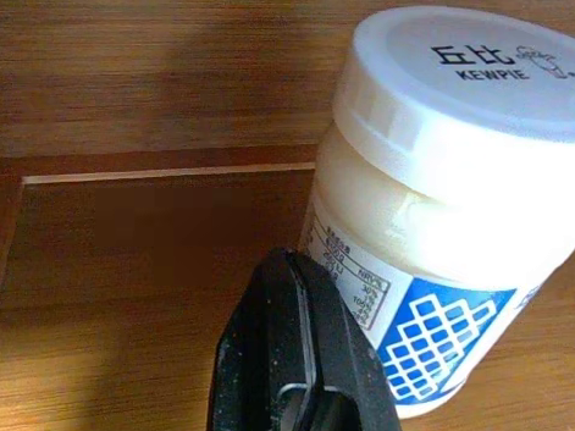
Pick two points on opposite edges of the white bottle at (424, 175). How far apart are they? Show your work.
Real size ≈ 5.4 cm
Edges: (333, 107), (552, 270)
Size in the image = √((552 - 333)² + (270 - 107)²) = 273 px
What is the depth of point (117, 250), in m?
0.194
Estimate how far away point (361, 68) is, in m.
0.084
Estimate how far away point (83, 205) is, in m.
0.212
